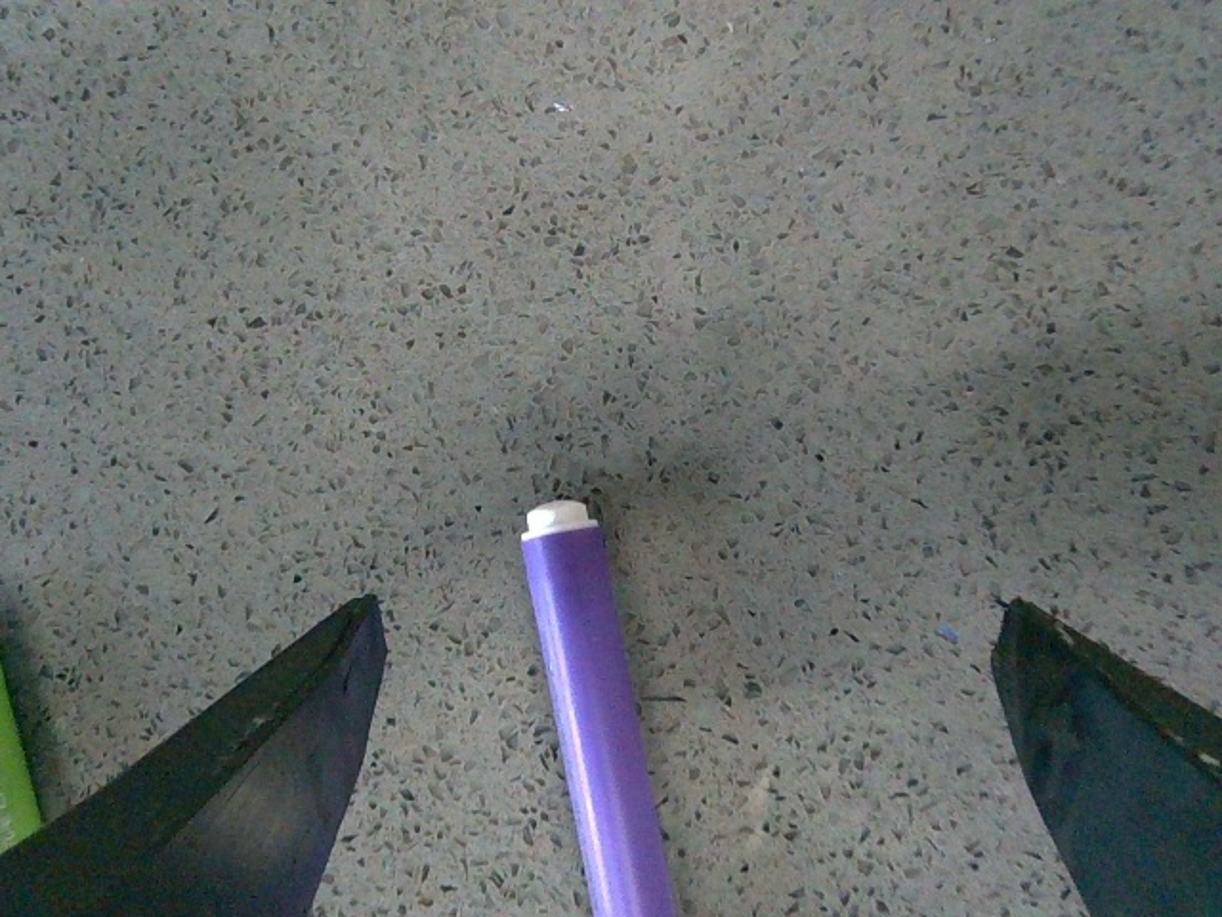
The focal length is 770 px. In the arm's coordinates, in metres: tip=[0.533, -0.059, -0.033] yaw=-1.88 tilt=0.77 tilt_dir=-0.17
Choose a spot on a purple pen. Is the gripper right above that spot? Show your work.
Purple pen: at (562, 543)
Going straight down, the gripper lands at: (685, 637)
Gap right in the image ≈ -0.022 m
Gap up in the image ≈ 0.016 m
Image right, in the arm's axes = (cos(yaw), sin(yaw)) = (cos(-1.88), sin(-1.88)) = (-0.304, -0.953)
Image up, in the arm's axes = (-sin(yaw), cos(yaw)) = (0.953, -0.304)
Move = gap right × image right + gap up × image up = -0.022 × (-0.304, -0.953) + 0.016 × (0.953, -0.304) = (0.022, 0.016) m
Goal = tip + move = (0.533, -0.059) + (0.022, 0.016) = (0.555, -0.043) m
Length of the move = √(0.022² + 0.016²) = 0.027 m
Lined up (within 0.02 m)? 0.027 ≥ 0.02, so no
